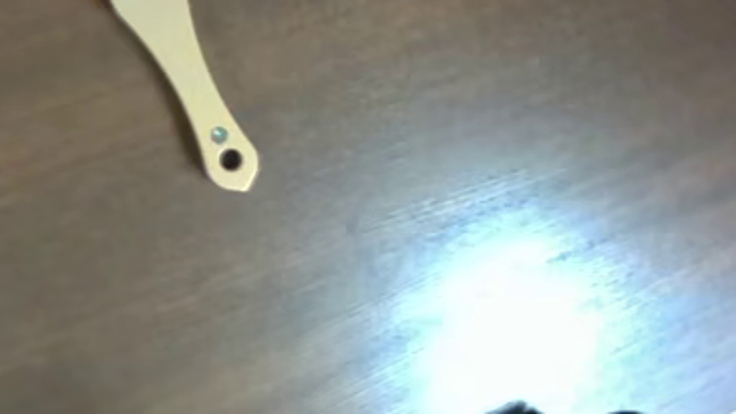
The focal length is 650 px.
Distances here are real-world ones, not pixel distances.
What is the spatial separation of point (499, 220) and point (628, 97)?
0.101 meters

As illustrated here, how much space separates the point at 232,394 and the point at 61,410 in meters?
0.085

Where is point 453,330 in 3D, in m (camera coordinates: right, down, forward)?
(0.045, 0.068, 0.367)

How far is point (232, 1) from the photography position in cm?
30.8

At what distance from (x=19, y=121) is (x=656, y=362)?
0.378 meters

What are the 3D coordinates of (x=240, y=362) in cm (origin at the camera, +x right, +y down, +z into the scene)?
(-6.6, 8.0, 33.0)

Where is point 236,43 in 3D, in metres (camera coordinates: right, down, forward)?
(-0.064, -0.079, 0.311)

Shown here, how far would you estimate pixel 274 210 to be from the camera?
32.6 centimetres

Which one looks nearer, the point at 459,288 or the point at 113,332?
the point at 113,332

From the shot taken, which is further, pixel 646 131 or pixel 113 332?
pixel 646 131

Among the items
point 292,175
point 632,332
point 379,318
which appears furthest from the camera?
point 632,332

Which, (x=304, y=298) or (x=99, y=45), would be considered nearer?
(x=99, y=45)

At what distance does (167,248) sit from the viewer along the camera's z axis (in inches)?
12.25

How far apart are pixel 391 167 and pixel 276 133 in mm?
63

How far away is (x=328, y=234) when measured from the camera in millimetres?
337

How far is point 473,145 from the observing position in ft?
1.173

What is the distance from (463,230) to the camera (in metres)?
0.361

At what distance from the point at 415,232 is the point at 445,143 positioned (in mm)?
49

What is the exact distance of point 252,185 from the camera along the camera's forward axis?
321 mm

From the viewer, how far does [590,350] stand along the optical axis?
39.6 cm

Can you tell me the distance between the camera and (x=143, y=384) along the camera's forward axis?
315 mm

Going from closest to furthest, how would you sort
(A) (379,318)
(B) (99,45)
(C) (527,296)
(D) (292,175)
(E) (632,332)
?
(B) (99,45) < (D) (292,175) < (A) (379,318) < (C) (527,296) < (E) (632,332)

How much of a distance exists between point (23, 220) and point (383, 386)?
204 millimetres
